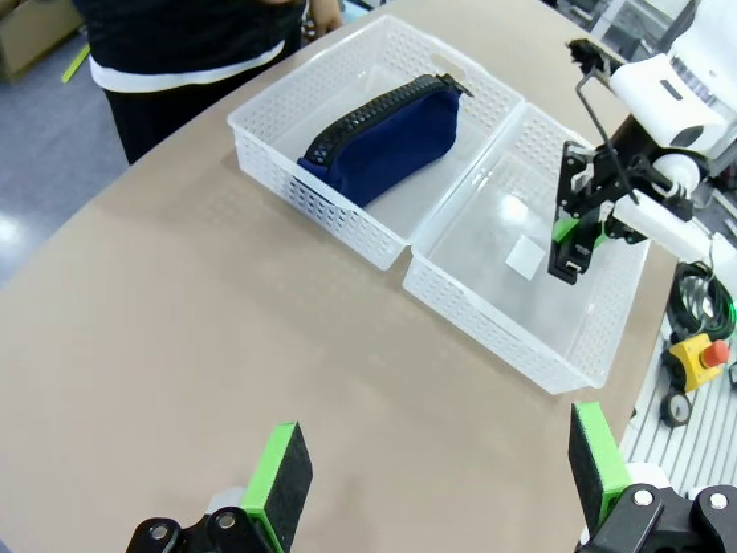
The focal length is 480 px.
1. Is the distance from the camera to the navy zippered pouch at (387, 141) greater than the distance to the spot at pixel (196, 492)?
Yes.
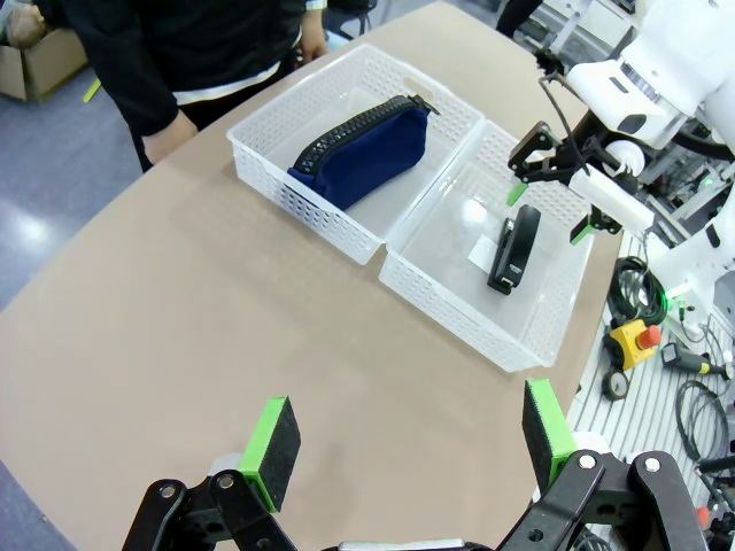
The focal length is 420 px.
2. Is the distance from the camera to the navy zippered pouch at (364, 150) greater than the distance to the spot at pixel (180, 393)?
Yes.
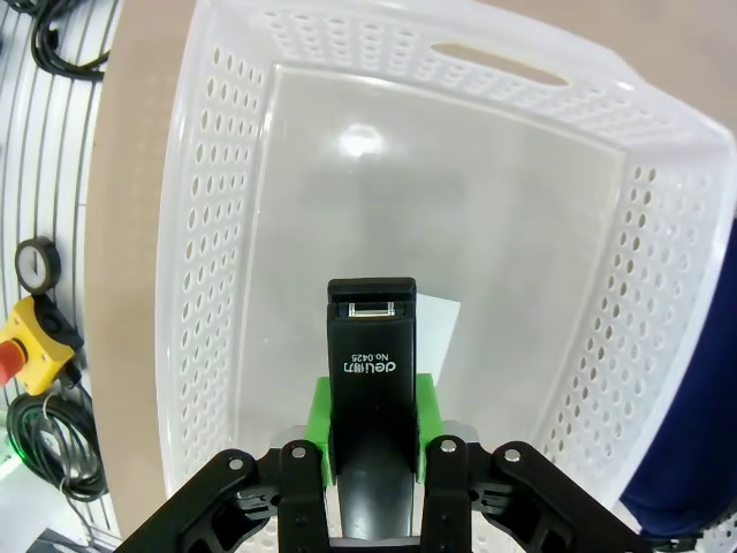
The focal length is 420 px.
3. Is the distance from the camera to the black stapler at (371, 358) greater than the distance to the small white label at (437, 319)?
No.
